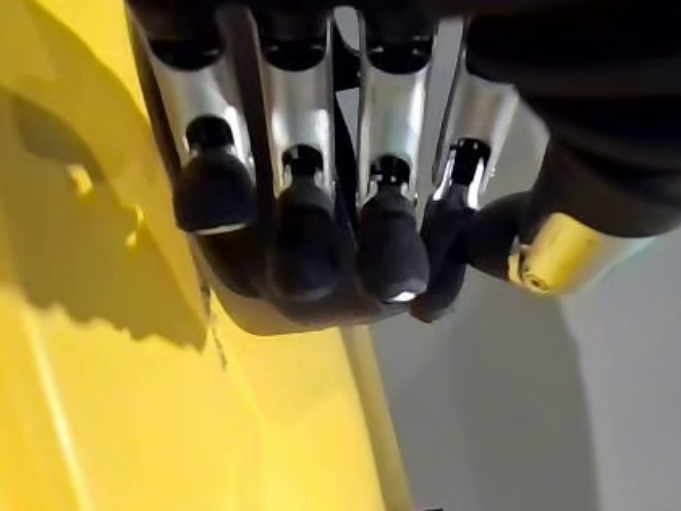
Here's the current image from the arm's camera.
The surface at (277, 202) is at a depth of 11.3 cm.
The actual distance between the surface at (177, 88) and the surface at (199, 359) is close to 6.5 cm.
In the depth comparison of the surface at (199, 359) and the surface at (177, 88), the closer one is the surface at (177, 88).
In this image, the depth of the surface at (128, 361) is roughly 10.1 cm.
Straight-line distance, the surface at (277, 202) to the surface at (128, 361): 4.5 cm.
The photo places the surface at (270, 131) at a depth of 10.4 cm.
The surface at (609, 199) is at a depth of 7.0 cm.
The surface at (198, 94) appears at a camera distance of 9.4 cm.
